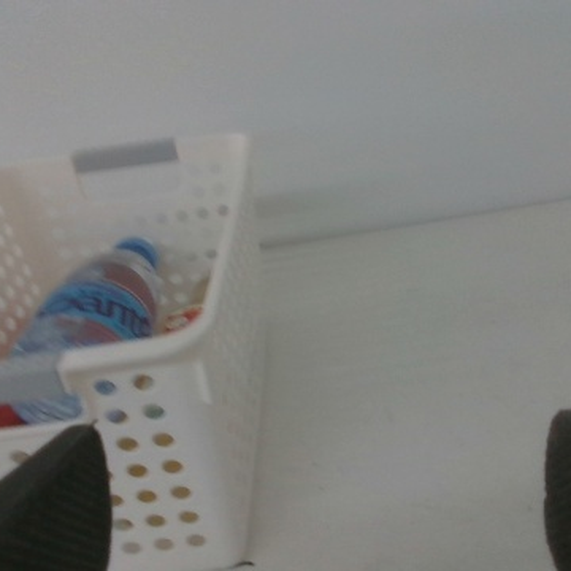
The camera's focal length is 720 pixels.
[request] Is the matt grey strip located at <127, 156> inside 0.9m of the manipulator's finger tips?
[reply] Yes.
